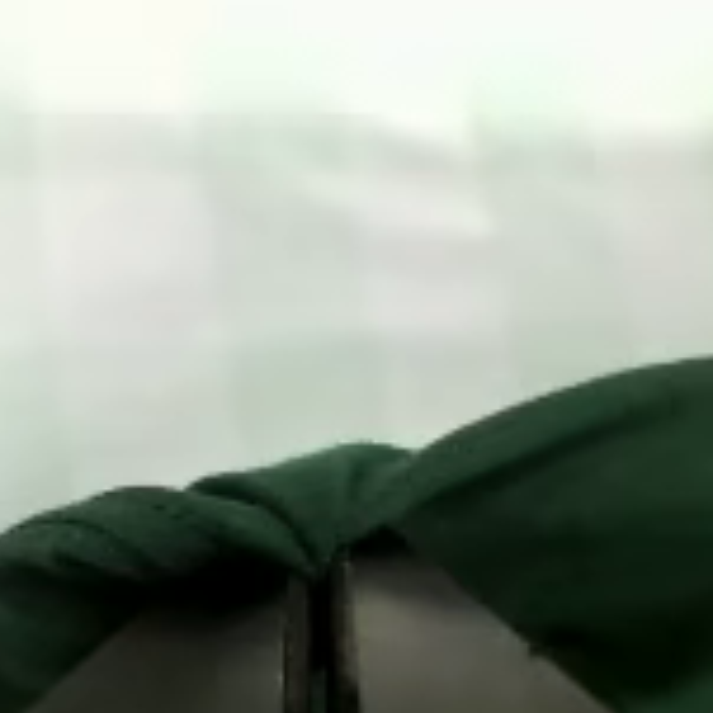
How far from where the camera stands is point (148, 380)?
250mm

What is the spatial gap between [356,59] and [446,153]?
0.108 ft

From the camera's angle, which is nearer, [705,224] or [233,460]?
[233,460]

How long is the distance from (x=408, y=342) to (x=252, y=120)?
0.215ft

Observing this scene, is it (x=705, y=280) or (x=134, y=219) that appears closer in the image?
(x=134, y=219)

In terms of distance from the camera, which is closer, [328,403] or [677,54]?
[328,403]

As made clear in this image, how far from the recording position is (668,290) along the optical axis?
31.4 centimetres

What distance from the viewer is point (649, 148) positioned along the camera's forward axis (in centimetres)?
32.1

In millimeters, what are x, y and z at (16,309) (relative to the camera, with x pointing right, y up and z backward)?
(-73, 10, -242)

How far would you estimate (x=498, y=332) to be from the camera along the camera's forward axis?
289 mm

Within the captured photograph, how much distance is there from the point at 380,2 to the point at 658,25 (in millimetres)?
90

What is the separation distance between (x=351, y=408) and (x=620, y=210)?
101 mm

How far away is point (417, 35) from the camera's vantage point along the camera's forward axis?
29.5 centimetres

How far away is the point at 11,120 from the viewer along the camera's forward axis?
250mm

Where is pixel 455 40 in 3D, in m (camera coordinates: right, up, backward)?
(0.026, 0.084, -0.300)

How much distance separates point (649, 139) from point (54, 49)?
0.541 feet

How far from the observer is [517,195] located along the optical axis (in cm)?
29.9

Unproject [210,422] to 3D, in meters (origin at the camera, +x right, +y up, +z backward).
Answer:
(-0.033, -0.015, -0.254)

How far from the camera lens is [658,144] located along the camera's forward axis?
32.3cm

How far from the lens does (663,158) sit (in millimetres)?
323

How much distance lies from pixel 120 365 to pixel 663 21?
192 mm
